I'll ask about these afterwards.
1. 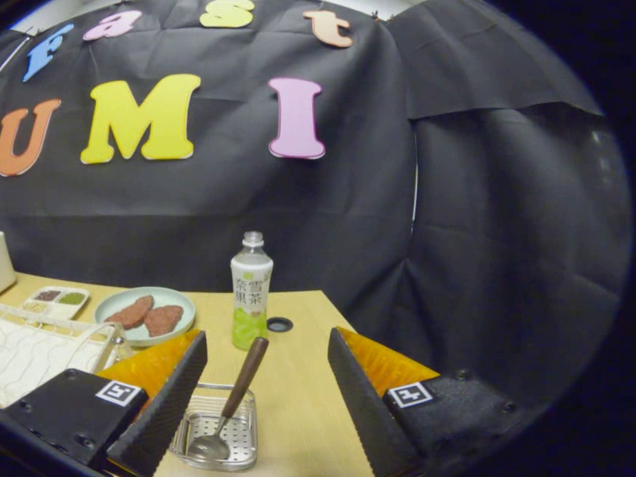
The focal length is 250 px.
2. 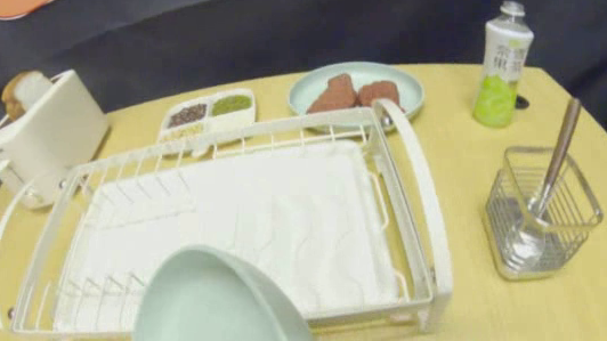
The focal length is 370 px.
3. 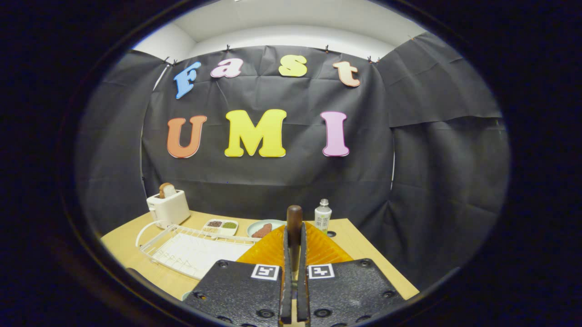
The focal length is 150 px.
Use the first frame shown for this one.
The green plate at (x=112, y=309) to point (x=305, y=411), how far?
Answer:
Around 422 millimeters.
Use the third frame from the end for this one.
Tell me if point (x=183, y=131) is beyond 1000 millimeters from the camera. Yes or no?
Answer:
no
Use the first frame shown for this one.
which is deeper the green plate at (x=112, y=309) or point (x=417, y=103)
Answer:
Point (x=417, y=103) is further away.
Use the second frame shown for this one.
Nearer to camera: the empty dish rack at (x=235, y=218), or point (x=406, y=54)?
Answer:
The empty dish rack at (x=235, y=218) is closer.
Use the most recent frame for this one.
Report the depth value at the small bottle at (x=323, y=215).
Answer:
Close to 472 millimeters.
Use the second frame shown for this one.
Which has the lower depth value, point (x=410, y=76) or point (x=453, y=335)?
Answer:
Point (x=453, y=335) is the nearer one.
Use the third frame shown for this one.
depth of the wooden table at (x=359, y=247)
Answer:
About 438 millimeters from the camera.
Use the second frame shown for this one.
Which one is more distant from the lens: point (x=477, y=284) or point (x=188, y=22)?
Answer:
It would be point (x=188, y=22).
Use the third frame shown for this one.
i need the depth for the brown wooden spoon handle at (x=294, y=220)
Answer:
About 121 millimeters.
